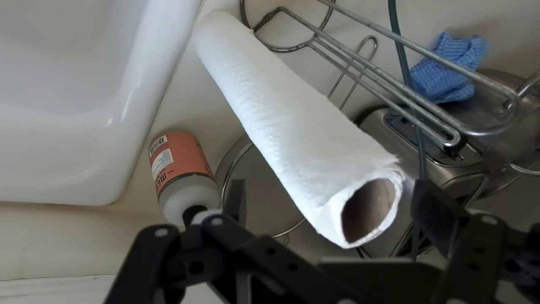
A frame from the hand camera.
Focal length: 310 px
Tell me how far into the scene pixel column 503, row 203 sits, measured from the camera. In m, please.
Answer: 1.158 m.
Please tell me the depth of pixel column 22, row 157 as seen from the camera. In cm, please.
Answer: 33.6 cm.
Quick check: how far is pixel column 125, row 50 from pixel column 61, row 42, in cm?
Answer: 5.6 cm.
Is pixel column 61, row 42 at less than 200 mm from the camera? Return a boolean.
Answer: False
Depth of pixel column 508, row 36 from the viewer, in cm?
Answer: 58.6 cm.
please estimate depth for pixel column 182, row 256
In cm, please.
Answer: 10.9 cm.
